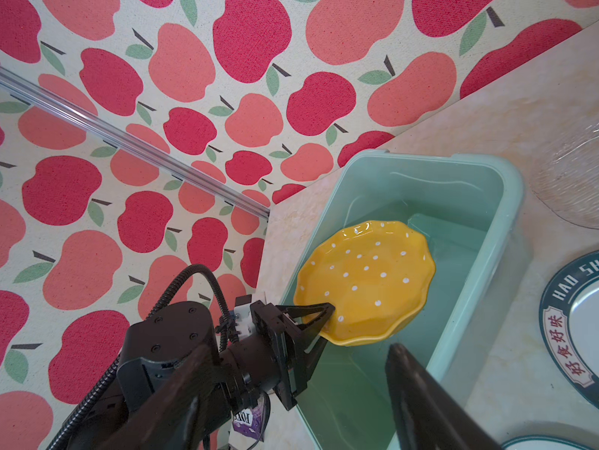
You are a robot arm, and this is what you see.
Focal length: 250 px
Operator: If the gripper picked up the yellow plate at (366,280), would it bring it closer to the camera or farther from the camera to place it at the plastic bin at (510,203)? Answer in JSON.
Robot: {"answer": "closer"}
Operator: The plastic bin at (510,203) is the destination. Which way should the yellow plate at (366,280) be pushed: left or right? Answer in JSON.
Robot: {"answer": "right"}
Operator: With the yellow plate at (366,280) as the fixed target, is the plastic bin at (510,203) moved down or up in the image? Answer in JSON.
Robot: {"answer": "down"}
